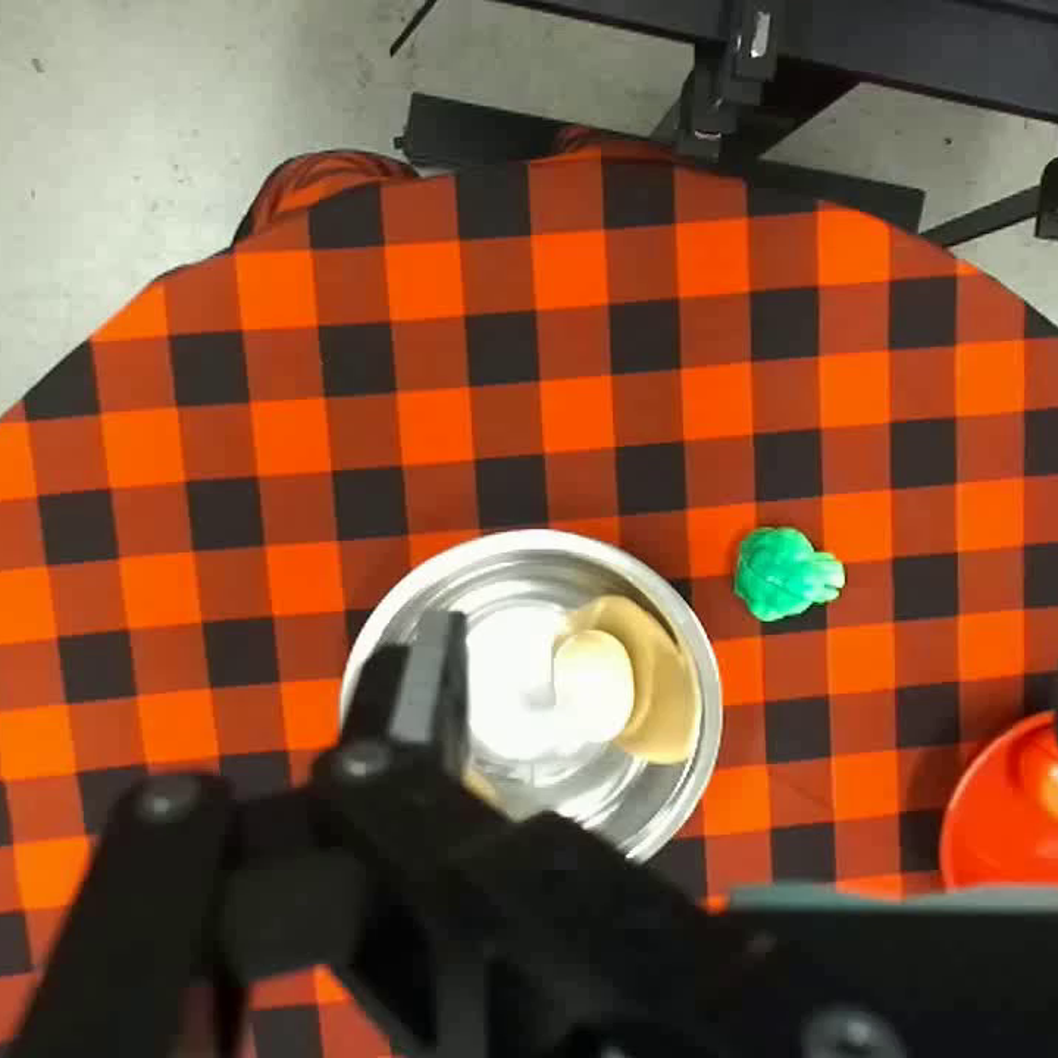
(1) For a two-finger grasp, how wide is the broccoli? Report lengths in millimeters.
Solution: 62 millimetres
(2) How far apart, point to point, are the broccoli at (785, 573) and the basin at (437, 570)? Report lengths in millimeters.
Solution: 201 millimetres
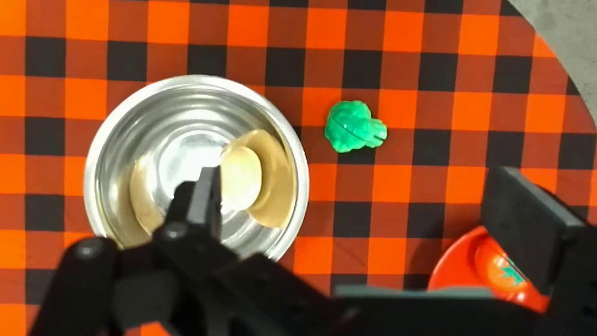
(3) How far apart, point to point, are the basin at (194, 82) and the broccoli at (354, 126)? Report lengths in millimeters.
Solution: 163 millimetres
